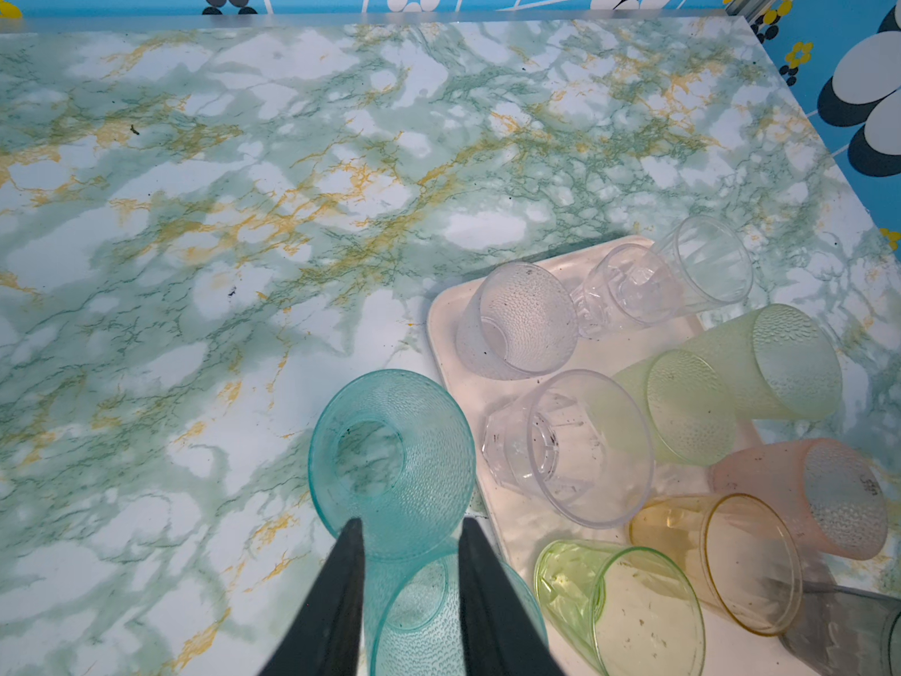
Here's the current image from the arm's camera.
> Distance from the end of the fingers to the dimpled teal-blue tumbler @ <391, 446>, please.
roughly 0.200 meters
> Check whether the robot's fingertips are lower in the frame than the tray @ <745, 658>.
no
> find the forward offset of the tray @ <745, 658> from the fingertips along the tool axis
roughly 0.093 meters
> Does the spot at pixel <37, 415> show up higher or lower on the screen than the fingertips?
higher
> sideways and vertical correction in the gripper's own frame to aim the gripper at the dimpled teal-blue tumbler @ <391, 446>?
left: 0.010 meters / down: 0.124 meters
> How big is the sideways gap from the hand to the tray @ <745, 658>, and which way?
right: 0.265 meters
